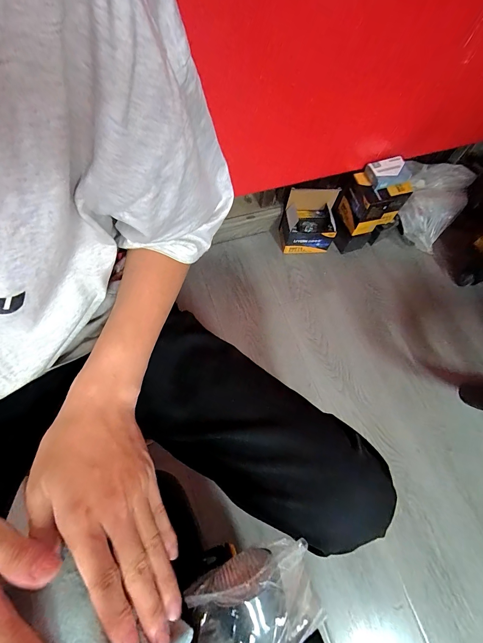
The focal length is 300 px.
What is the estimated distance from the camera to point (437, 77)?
59.4 centimetres

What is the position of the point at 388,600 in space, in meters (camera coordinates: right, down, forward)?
(0.333, 0.630, 0.679)

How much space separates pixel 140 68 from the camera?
0.484ft

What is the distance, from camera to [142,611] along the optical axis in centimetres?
20.0

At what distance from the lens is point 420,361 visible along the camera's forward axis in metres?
0.89

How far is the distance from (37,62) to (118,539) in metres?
0.27

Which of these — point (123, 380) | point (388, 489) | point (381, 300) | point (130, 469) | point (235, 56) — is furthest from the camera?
point (381, 300)

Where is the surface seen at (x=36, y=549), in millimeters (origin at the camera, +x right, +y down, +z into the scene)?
(-132, 147, 194)

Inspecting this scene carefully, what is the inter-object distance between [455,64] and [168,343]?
75.1cm

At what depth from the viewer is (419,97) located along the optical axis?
0.66m

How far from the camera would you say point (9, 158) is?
15.0cm

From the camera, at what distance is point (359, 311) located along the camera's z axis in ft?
3.13

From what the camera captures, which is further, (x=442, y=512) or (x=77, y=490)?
(x=442, y=512)

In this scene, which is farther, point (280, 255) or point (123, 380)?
point (280, 255)

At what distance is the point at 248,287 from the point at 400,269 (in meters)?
0.51

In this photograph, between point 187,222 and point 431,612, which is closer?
point 187,222

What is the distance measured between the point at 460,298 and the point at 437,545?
2.283 ft

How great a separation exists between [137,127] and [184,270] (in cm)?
16.3

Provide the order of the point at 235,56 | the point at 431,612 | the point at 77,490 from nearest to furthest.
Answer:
the point at 77,490 → the point at 235,56 → the point at 431,612

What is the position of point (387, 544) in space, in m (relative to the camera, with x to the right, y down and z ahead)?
(0.349, 0.534, 0.719)

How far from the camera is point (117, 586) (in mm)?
197

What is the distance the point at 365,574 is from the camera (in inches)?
27.35

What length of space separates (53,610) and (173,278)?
261mm
